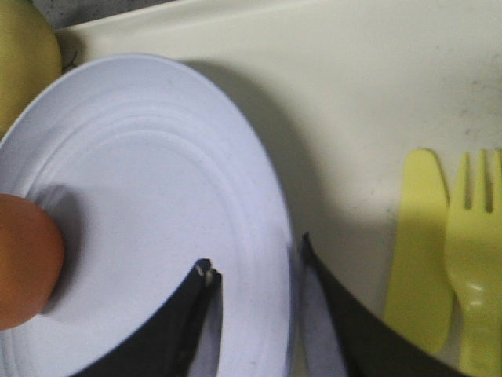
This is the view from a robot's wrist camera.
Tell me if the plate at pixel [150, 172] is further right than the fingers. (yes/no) No.
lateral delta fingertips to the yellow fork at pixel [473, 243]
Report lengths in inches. 2.8 in right.
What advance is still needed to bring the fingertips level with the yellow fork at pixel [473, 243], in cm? 1.8 cm.
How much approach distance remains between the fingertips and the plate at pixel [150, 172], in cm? 9.4 cm.
